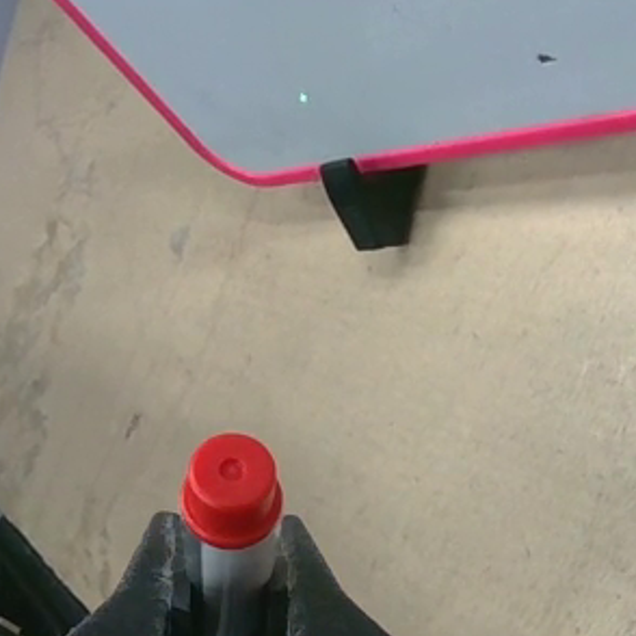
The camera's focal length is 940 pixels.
**How wide should I open the fingers to get around the red cap seen at (228, 492)? No need to be exact.**
1 cm

**Which of the whiteboard seen at (355, 31) or the red cap seen at (228, 492) is the shorter distance from the camera?
A: the red cap
B: the whiteboard**
A

